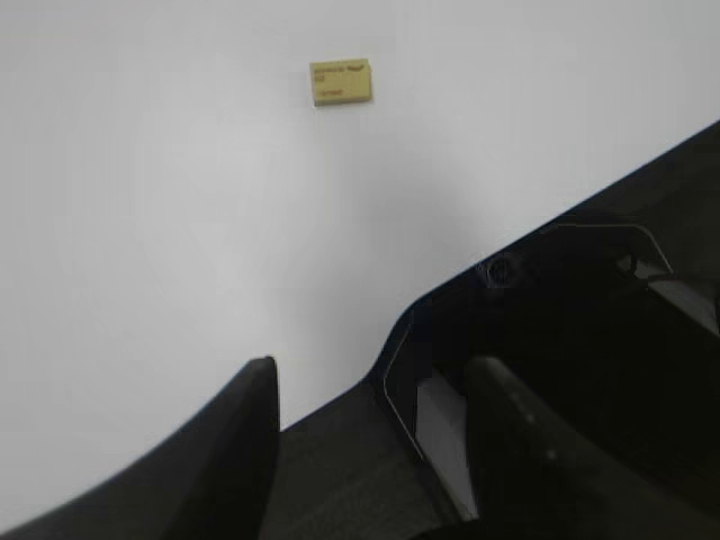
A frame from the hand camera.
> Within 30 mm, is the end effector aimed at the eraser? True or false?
False
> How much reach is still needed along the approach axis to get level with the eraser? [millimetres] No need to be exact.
211 mm ahead.
